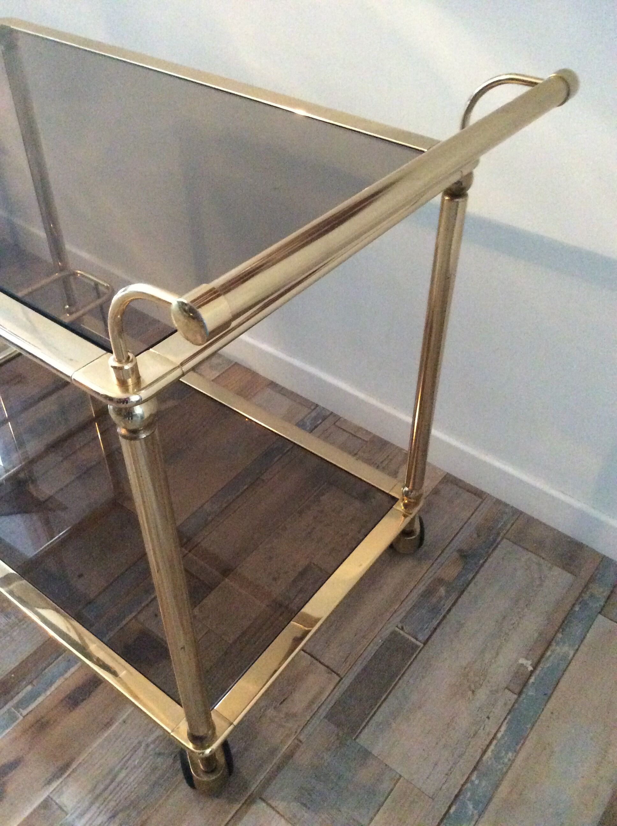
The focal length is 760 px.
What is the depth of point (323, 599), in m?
0.955
